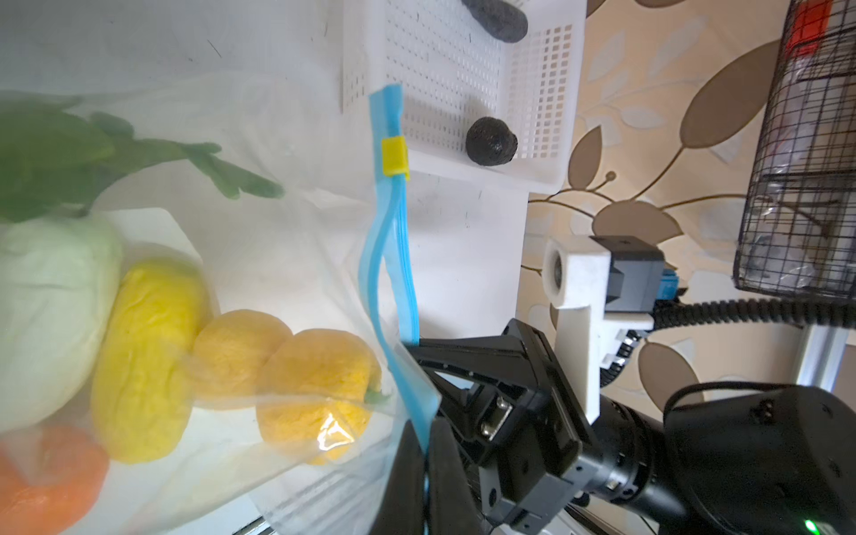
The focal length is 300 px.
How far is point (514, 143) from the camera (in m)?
0.407
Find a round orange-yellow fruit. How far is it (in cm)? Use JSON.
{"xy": [239, 340], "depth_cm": 15.8}
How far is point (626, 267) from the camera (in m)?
0.138
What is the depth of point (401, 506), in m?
0.061
